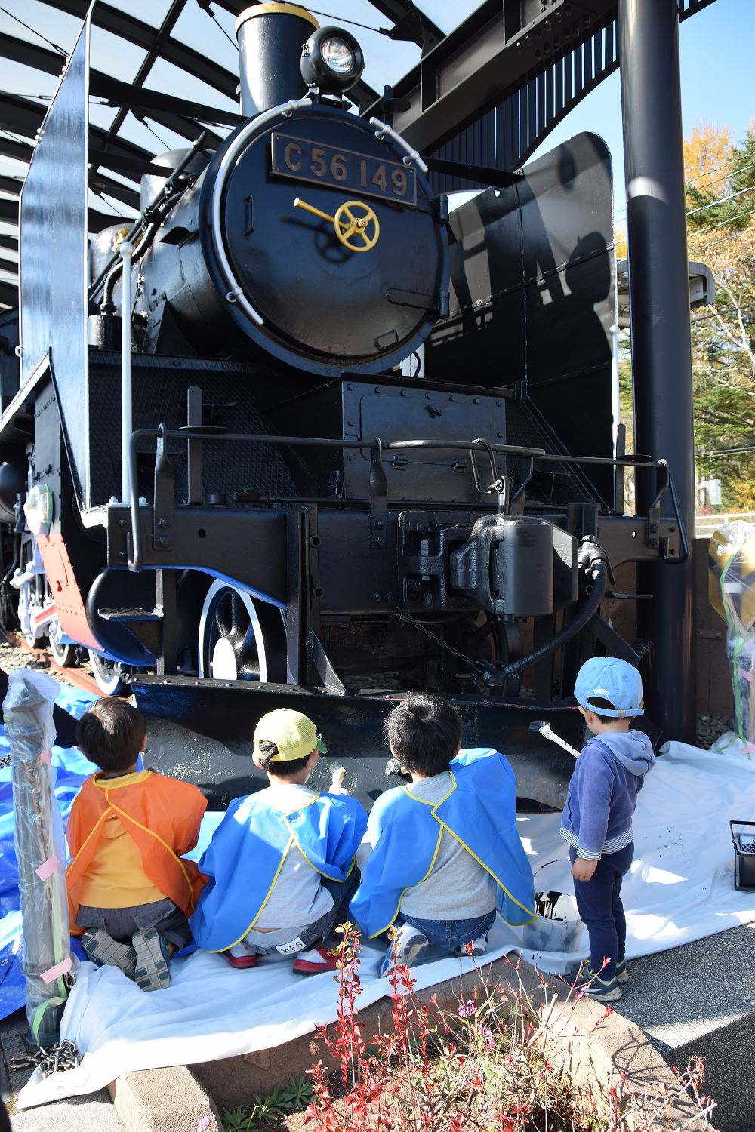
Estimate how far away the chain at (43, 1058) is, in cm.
157.4
